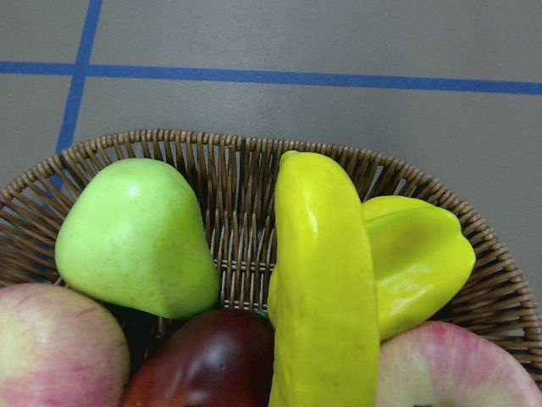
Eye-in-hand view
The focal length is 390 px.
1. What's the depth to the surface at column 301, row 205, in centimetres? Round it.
Maybe 14cm.
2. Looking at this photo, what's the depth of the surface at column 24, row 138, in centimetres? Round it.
Roughly 27cm from the viewpoint.
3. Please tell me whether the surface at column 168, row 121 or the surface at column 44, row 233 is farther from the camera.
The surface at column 168, row 121 is the farther one.
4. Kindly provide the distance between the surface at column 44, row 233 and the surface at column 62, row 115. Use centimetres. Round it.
About 9cm.
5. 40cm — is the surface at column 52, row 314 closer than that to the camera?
yes
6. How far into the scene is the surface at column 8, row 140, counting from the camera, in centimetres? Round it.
27cm from the camera.
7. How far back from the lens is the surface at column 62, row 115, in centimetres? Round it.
Close to 27cm.
